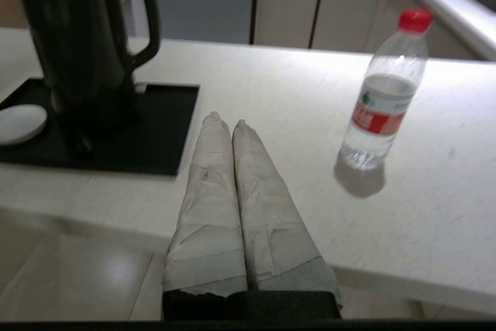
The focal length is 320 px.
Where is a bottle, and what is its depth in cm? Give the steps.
Position in the image: (397, 63)
Opposite edges: (352, 166), (424, 9)
Size in pixels = sqrt((424 - 352)**2 + (166 - 9)**2) = 173 px
Physical size ~ 21.7 cm
Distance = focal length * physical size / size in pixels = 320 * 21.7 / 173 = 40.1 cm
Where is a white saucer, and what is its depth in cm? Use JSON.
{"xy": [12, 126], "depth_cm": 54.4}
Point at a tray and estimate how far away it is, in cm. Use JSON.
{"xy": [142, 149], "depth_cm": 50.3}
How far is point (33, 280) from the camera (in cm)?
126.1
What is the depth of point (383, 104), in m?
0.40
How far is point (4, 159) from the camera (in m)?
0.48
